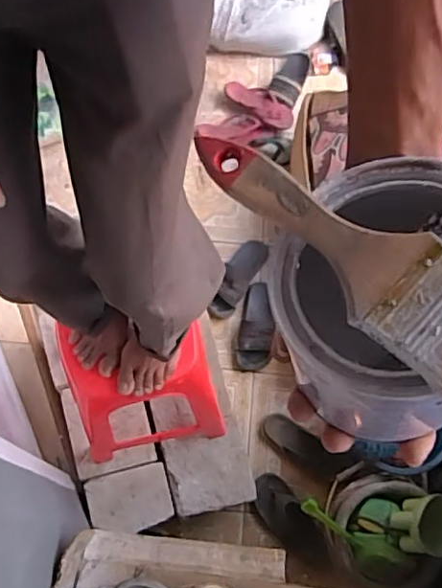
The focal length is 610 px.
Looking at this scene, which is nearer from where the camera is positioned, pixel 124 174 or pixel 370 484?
pixel 124 174

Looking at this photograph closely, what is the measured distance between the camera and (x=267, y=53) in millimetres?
2158

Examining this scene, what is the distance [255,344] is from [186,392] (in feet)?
1.994

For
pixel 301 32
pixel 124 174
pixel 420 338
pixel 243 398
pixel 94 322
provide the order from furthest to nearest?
pixel 301 32, pixel 243 398, pixel 94 322, pixel 124 174, pixel 420 338

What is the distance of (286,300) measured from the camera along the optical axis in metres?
0.265

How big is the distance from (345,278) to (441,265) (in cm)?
3.6

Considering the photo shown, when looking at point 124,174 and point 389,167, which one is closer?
point 389,167

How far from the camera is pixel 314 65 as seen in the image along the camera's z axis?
7.128ft

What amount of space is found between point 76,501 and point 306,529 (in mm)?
599

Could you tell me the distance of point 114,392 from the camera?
1.044m

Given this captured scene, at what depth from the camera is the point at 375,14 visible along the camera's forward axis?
0.376 metres

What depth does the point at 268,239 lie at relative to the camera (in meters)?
1.888

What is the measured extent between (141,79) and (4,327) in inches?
51.48

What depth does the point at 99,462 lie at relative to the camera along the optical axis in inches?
55.05

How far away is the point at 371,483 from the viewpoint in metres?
1.431

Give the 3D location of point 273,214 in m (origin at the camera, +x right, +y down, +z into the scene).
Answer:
(0.022, -0.033, 0.271)

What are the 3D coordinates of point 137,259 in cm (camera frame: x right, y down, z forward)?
(-8.2, -3.2, 60.3)

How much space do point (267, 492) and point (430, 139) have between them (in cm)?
134.7

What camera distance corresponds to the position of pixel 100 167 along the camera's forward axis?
554 mm

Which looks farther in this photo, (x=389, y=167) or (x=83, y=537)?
(x=83, y=537)

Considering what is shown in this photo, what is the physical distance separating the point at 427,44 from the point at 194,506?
4.019ft

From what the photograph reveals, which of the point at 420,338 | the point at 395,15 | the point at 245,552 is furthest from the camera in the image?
the point at 245,552

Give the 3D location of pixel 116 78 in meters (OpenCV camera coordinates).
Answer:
(-0.084, -0.167, 0.510)
